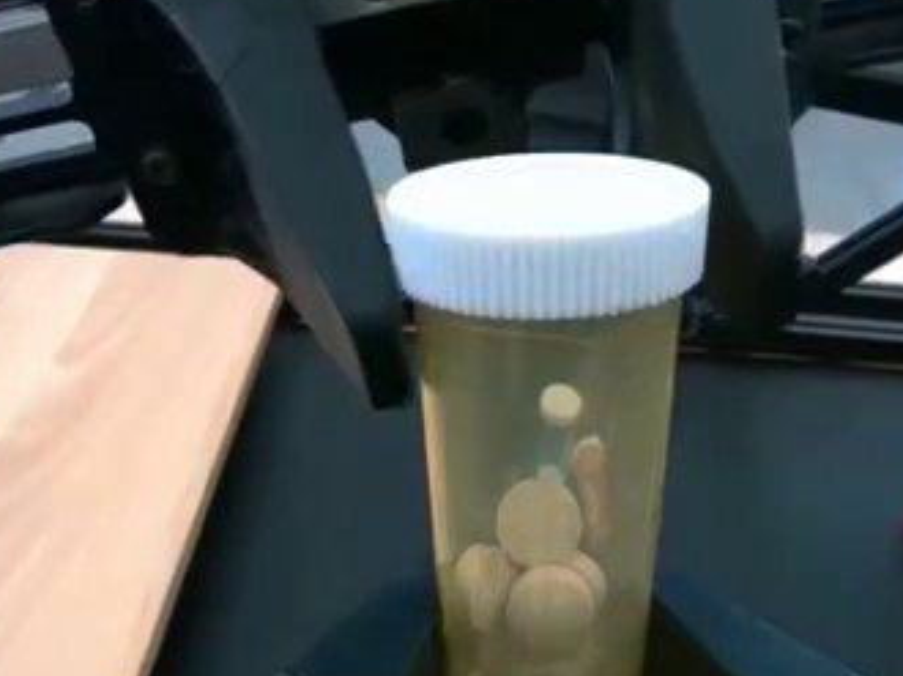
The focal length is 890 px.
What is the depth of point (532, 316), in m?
0.070
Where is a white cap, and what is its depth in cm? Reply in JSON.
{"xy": [540, 236], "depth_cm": 6.7}
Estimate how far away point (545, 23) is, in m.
0.143
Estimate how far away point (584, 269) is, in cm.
6.8
